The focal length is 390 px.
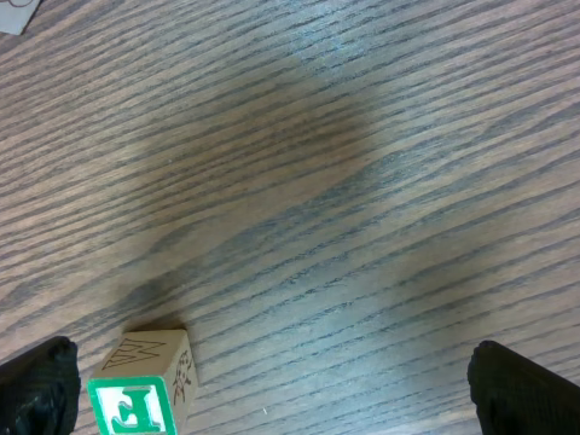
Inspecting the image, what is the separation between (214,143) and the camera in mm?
146

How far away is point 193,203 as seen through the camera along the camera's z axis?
15.3 centimetres

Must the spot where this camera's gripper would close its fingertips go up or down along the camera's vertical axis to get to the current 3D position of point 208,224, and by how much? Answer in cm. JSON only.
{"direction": "up", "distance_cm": 3.2}

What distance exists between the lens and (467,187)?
0.147 metres

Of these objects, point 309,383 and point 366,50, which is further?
point 309,383

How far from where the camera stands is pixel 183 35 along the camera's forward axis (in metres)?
0.135

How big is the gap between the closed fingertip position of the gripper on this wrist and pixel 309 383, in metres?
0.088

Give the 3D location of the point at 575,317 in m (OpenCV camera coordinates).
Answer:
(0.116, 0.040, 0.160)

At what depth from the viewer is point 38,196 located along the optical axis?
15.4cm

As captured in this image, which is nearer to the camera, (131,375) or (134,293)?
(131,375)

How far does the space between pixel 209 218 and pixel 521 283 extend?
0.126 meters

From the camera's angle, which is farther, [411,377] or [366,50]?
[411,377]

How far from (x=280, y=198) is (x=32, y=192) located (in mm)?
100

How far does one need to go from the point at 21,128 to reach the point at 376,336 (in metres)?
0.164

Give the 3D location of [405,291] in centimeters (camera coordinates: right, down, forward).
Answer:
(4.7, 3.0, 16.0)

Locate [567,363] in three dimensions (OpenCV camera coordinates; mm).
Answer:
(117, 61, 166)

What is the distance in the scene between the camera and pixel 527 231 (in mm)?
151

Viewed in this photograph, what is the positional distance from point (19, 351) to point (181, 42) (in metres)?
0.154

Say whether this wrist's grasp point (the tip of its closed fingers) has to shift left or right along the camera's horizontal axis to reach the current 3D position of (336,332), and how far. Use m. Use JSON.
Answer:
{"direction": "right", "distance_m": 0.021}

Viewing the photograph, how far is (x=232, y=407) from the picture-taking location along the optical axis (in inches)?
7.04

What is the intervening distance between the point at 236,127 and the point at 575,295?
149 mm

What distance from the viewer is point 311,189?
149 millimetres

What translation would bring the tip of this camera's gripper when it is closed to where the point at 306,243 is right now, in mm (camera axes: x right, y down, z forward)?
(8, -24, 60)

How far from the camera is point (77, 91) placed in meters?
0.142

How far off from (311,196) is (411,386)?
0.096m
